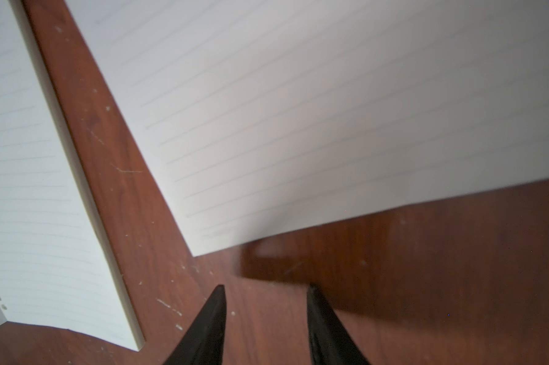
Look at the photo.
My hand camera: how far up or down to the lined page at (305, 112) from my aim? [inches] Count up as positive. 3.0
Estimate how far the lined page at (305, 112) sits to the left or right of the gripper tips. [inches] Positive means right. 0.4
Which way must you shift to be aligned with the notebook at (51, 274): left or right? left
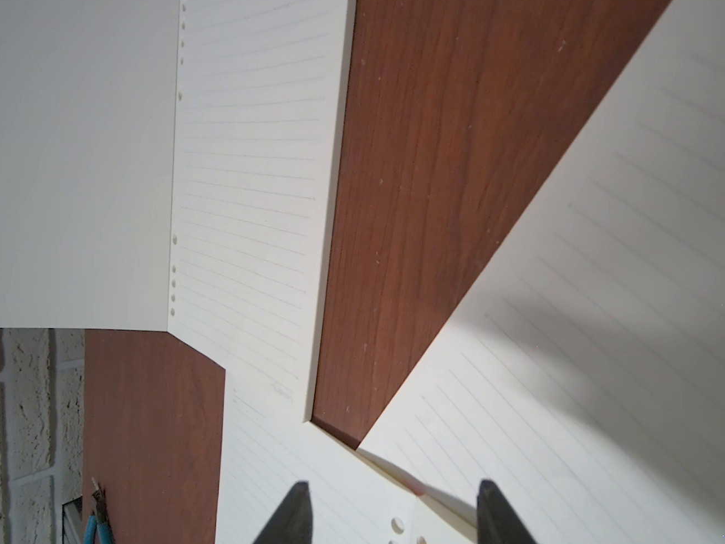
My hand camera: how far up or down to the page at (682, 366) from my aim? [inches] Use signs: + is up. 1.3
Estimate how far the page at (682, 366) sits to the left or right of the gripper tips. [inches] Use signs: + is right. 2.7
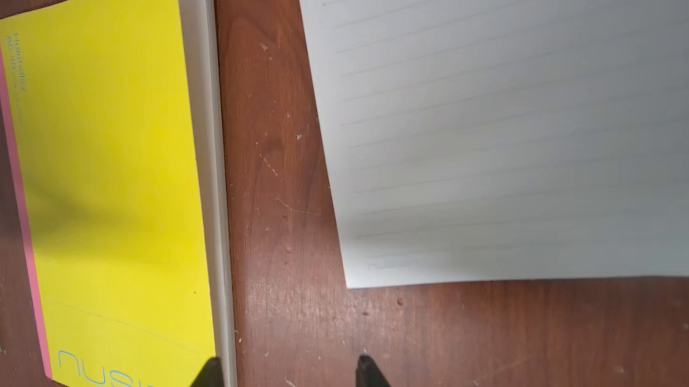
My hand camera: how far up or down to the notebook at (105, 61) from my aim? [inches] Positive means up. 2.8
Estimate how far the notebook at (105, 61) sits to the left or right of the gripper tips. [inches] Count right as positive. -3.7
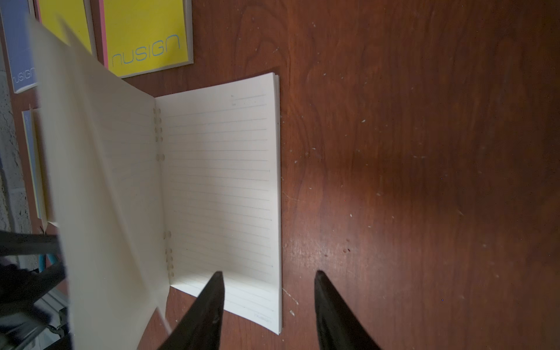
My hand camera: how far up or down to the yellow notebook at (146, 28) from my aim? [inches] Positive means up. 4.9
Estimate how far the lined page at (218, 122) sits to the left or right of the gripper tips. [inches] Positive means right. -2.1
